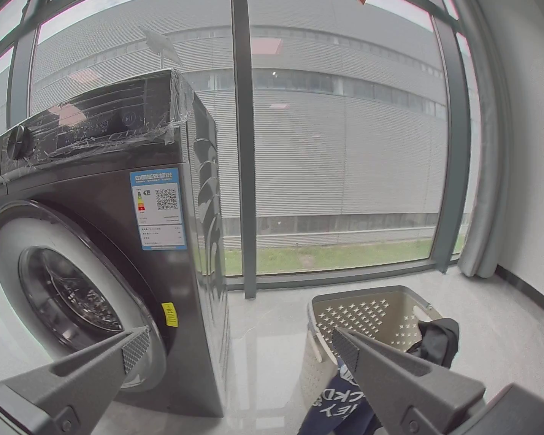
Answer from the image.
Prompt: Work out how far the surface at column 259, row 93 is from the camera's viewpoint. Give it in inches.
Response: 36.3 inches

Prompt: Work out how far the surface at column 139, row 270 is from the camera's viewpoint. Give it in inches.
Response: 9.7 inches

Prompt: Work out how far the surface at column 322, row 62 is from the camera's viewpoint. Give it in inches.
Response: 36.3 inches

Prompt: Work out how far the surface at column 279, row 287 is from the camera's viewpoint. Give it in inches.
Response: 44.9 inches

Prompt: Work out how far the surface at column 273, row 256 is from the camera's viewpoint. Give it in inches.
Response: 46.4 inches

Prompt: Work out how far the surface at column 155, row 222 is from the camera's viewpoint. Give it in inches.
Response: 9.1 inches

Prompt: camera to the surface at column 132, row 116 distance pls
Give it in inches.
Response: 7.3 inches

